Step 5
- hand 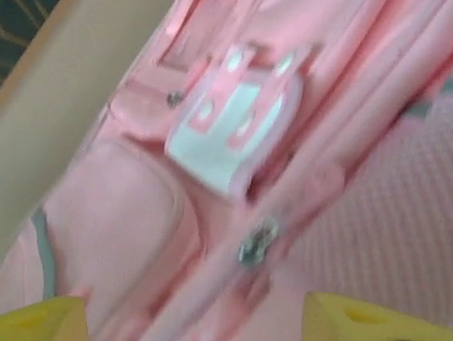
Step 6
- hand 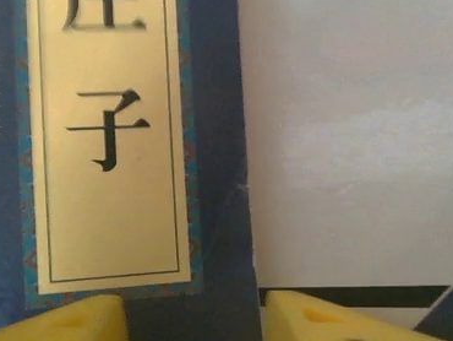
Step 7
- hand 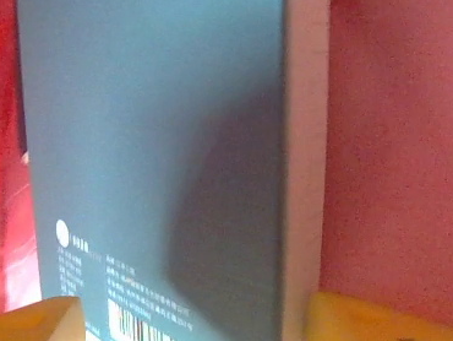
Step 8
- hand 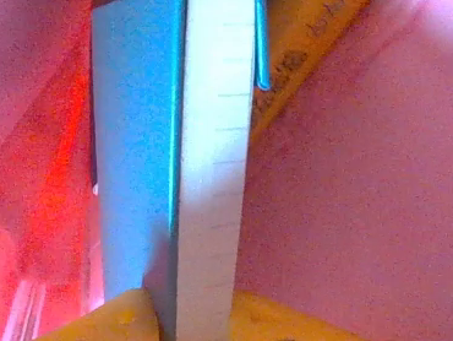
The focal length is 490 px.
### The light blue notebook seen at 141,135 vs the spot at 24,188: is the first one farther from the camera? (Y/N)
N

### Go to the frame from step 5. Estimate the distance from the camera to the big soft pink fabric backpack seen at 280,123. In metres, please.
It's 0.203 m away.

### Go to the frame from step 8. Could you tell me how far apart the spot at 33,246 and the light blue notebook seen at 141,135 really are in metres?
Just about 0.191 m.

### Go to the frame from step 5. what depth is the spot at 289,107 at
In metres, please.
I'd say 0.203 m.

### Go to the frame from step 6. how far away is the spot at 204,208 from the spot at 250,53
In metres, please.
approx 0.038 m

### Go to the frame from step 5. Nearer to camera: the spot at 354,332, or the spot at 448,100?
Should be the spot at 354,332.

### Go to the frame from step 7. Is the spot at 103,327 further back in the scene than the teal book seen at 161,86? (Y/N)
Y

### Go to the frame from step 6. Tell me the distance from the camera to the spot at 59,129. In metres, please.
Somewhere near 0.106 m.

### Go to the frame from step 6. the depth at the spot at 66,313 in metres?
Estimated at 0.081 m.

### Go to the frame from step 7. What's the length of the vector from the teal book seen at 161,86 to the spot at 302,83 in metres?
About 0.030 m.

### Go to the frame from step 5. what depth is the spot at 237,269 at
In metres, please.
0.168 m from the camera.

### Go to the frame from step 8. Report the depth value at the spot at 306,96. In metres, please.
0.126 m from the camera.

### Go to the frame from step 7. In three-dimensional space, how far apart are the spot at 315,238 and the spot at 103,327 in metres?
Somewhere around 0.067 m.

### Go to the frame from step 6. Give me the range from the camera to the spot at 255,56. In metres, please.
Approximately 0.114 m.

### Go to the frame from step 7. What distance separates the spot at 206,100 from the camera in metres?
0.088 m or so.

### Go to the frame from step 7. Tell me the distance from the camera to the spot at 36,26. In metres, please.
Looks like 0.123 m.

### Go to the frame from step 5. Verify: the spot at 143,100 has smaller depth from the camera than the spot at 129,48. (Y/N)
Y

